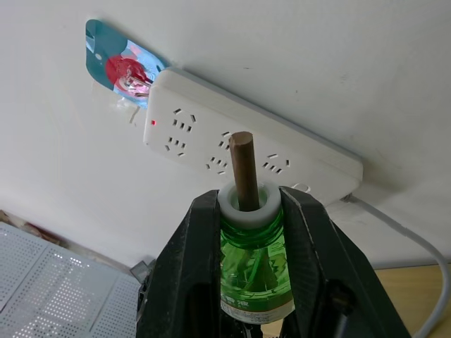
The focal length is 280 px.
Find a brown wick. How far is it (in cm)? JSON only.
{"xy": [244, 170], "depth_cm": 8.3}
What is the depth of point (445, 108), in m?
0.178
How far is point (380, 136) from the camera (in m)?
0.213
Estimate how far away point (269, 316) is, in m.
0.102
